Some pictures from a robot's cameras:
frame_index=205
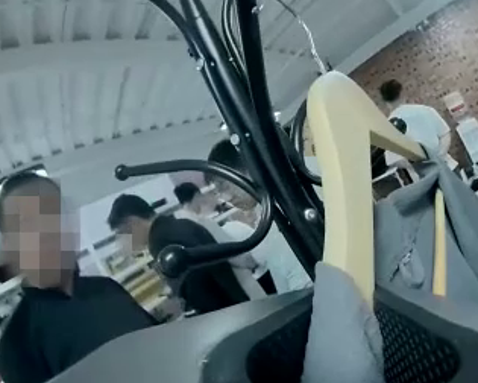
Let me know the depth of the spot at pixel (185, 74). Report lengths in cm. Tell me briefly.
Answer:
The depth of the spot at pixel (185, 74) is 230 centimetres.
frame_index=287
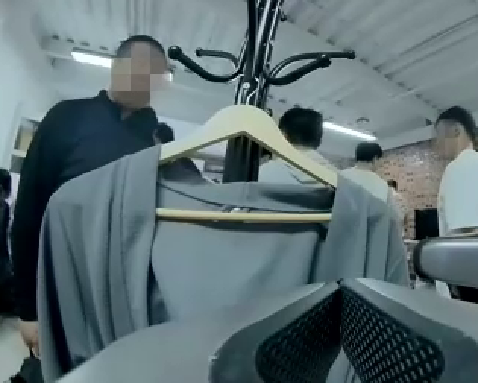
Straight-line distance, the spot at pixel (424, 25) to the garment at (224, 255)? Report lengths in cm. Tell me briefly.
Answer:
The distance separating the spot at pixel (424, 25) and the garment at (224, 255) is roughly 239 centimetres.
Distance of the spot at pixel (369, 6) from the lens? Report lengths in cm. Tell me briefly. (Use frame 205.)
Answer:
The spot at pixel (369, 6) is at a depth of 186 centimetres.
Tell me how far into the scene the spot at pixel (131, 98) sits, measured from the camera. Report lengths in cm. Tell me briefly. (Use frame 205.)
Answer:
The camera sees the spot at pixel (131, 98) at a depth of 230 centimetres.
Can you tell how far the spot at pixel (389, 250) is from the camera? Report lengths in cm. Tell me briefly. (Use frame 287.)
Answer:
The spot at pixel (389, 250) appears at a camera distance of 26 centimetres.
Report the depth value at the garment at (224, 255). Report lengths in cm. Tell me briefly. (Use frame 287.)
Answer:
Measured from the camera, the garment at (224, 255) is 26 centimetres away.
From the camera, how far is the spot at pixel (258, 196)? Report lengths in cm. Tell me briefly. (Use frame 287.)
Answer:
Looking through the camera, the spot at pixel (258, 196) is about 29 centimetres away.
